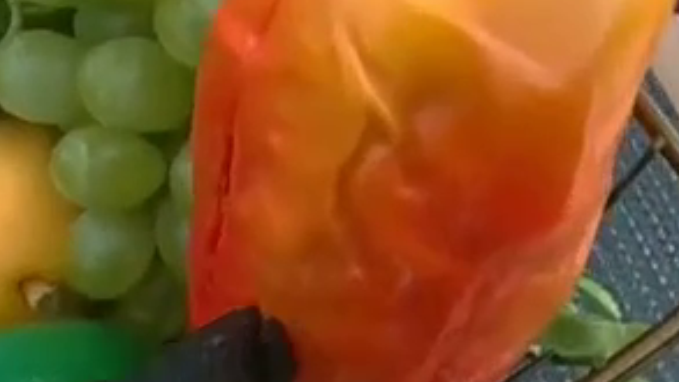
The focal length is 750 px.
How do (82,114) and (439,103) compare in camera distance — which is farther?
(82,114)

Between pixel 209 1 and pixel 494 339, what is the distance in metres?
0.074

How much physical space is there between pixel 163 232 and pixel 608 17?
105 mm

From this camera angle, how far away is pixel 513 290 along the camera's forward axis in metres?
0.095

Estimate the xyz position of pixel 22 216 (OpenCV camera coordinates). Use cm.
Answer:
(-6.0, 0.5, 15.4)

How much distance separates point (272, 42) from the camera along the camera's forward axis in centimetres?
9.2

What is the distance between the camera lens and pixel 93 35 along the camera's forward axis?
0.471 feet

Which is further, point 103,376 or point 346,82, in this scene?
point 103,376

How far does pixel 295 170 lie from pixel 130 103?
5.6 centimetres

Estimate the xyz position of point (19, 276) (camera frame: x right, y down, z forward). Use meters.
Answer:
(-0.061, 0.017, 0.155)

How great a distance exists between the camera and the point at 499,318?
9.8 cm

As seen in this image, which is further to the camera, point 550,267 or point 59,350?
point 59,350

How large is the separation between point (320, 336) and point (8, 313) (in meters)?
0.080

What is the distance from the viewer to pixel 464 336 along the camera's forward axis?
0.099m

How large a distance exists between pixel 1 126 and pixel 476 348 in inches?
4.18

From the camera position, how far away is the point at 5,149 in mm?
156

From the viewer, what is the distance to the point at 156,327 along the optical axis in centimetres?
16.1

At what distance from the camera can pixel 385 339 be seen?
3.97 inches

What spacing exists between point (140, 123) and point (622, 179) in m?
0.165

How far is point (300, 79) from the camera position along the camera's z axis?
9.0 centimetres

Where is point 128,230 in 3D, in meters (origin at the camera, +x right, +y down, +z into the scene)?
(-0.040, 0.008, 0.154)
